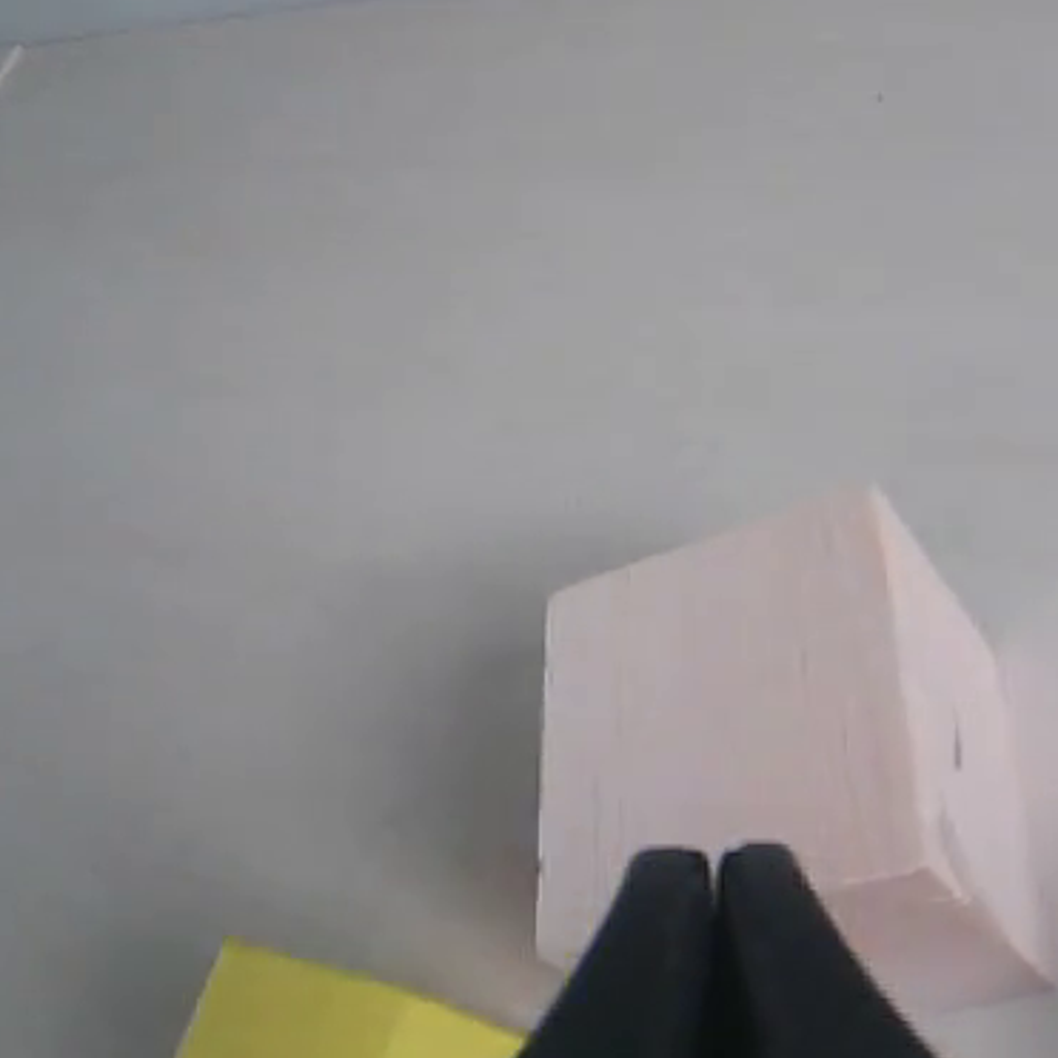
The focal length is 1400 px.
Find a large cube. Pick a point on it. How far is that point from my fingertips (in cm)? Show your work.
Where the fingertips would meet: pixel (715, 957), depth ≈ 12.0 cm
Large cube: pixel (779, 680), depth ≈ 27.3 cm
Forward = object depth − fingertip depth = 27.3 − 12.0 = 15.3 cm
Right of the fingertips ≈ 1.5 cm
Down from the fingertips ≈ -1.1 cm
Total distance = √(forward² + right² + down²) = √(15.3² + 1.5² + (-1.1)²) = 15.4 cm
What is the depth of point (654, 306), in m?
0.47
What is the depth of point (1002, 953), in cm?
27.8
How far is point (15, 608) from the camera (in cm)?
56.8
